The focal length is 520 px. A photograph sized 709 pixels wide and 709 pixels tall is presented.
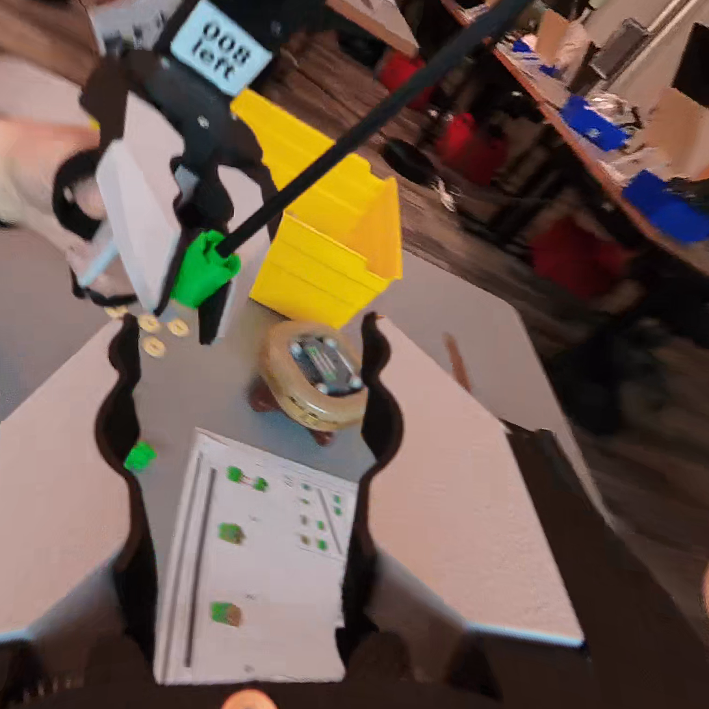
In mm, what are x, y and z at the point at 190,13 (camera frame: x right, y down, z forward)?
(-74, -150, 222)

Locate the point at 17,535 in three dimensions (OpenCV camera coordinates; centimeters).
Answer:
(-4.7, 2.5, 6.5)

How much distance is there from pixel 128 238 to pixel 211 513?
0.754ft

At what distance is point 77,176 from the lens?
0.595 feet

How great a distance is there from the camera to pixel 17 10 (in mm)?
2006

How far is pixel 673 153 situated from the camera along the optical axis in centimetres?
231.4

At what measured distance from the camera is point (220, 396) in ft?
1.298

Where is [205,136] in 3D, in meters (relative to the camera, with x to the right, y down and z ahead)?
(-0.066, -0.094, 0.217)

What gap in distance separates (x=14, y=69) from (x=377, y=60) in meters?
1.372

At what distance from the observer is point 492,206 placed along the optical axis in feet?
12.604

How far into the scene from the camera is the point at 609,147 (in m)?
2.846

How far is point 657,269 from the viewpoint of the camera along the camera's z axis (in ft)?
9.494

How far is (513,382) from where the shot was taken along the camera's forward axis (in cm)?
70.1

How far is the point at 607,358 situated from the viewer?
2.392 meters
